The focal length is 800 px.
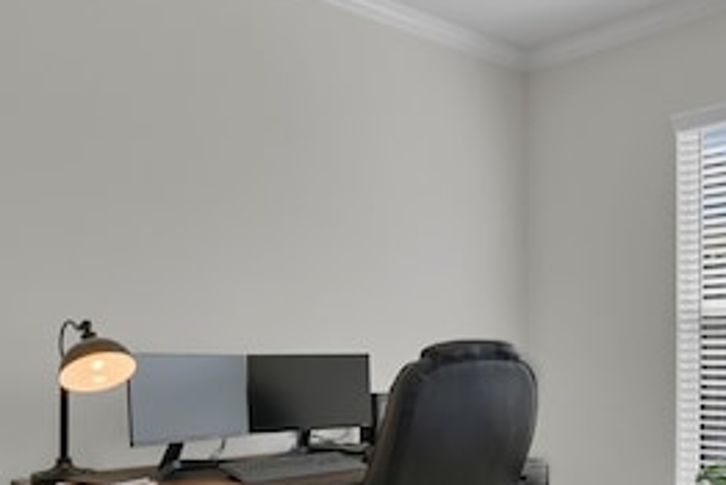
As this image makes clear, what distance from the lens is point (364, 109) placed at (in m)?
3.73

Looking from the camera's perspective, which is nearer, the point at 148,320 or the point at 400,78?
the point at 148,320

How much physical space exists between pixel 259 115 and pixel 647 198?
5.71ft

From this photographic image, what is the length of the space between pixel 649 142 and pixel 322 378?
1.86 m

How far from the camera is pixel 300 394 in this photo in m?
3.06

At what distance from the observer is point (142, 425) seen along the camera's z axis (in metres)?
2.70

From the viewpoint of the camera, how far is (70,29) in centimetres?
306

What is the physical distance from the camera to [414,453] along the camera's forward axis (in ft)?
6.41

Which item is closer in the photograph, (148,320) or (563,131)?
(148,320)

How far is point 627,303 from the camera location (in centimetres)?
366

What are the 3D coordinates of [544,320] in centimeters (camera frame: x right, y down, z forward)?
(95, 40, 408)

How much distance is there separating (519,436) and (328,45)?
6.86ft

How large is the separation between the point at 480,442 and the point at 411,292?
176 centimetres

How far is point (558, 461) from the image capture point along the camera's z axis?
3892mm

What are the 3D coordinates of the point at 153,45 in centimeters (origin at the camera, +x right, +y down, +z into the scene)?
(-69, -66, 321)

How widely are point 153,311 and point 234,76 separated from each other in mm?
964

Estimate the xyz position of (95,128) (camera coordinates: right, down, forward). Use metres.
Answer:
(-0.86, -0.35, 3.06)

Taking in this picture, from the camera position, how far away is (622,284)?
12.1 ft

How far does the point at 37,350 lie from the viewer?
284 cm

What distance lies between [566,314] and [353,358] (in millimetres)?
1306
